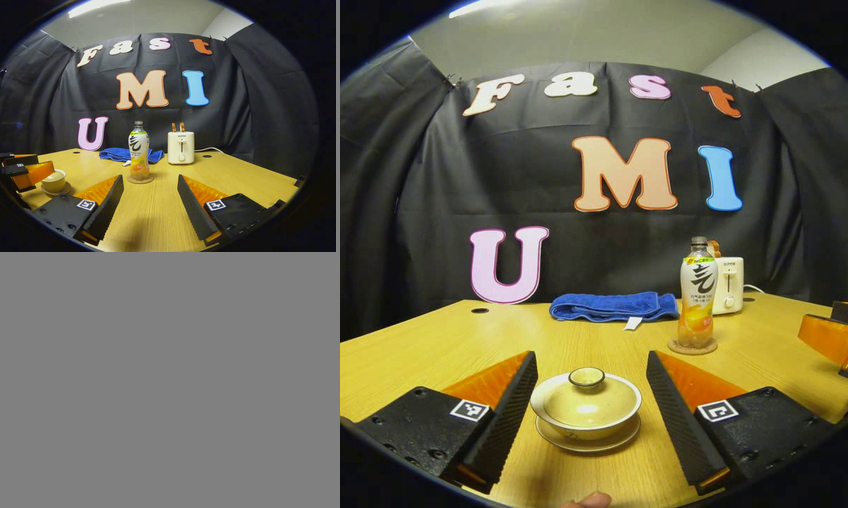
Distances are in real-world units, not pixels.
Operator: Please estimate how far the point at (96, 73) lies from the point at (89, 119). Reply in plain English.
Robot: The Euclidean distance from the point at (96, 73) to the point at (89, 119) measures 47.3 cm.
Operator: camera to the point at (96, 73) distance pls
Reply in plain English.
Robot: The point at (96, 73) lies at roughly 71.9 cm from the camera.
Operator: checking depth order, the point at (117, 195) or the point at (170, 182) nearer the camera? Reply in plain English.
Robot: Comparing the point at (117, 195) and the point at (170, 182), the smaller distance from the camera belongs to the point at (117, 195).
Operator: Can you tell how far the point at (196, 169) is from the camera? Reply in plain English.
Robot: The distance between the lens and the point at (196, 169) is 42.2 cm.
Operator: When you look at this picture and think about how far things are from the camera, which would you say is nearer, the point at (101, 203) or the point at (241, 130)? Reply in plain English.
Robot: Looking at the point at (101, 203) and the point at (241, 130), the camera sits closer to the point at (101, 203).
